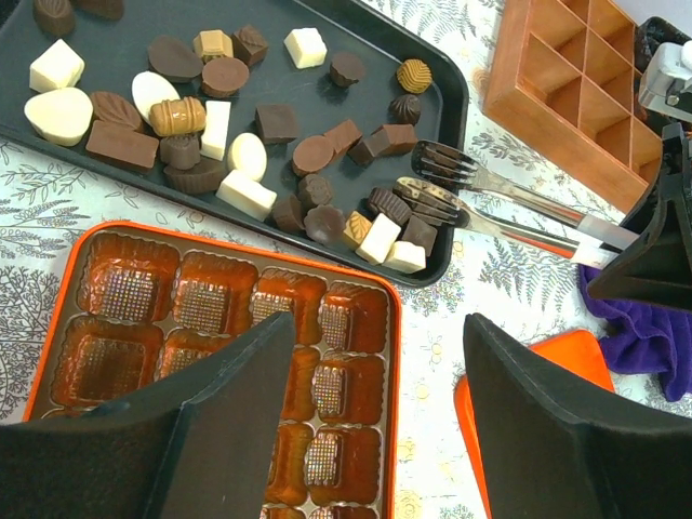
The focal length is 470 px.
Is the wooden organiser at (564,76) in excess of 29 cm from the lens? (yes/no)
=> yes
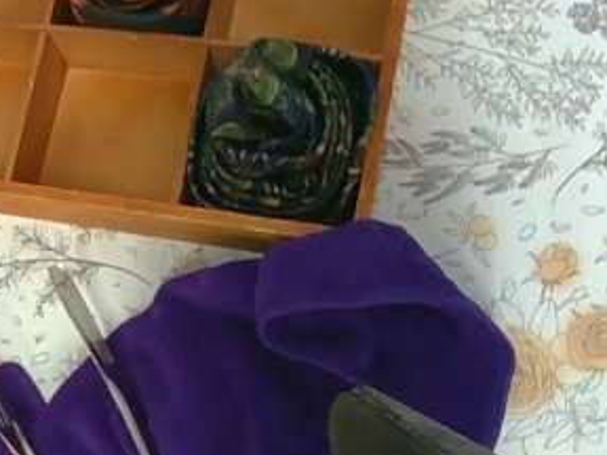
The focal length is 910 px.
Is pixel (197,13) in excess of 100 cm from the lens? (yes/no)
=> no
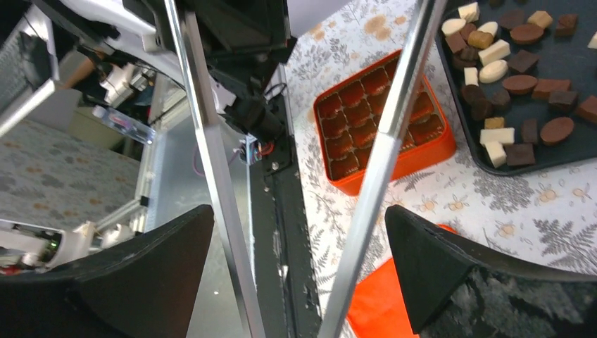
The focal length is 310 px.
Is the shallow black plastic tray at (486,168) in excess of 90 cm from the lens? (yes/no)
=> no
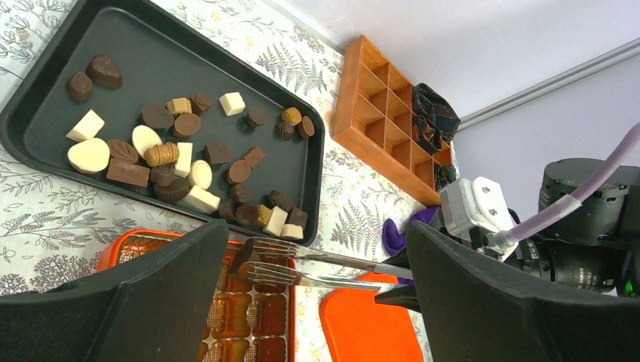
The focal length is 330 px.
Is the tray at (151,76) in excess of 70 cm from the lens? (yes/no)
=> no
